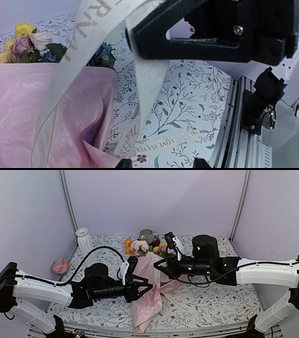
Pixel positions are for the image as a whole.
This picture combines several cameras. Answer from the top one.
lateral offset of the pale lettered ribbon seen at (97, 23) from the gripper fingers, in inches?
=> Left: 1.1 inches.
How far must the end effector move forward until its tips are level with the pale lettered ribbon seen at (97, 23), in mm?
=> About 11 millimetres.
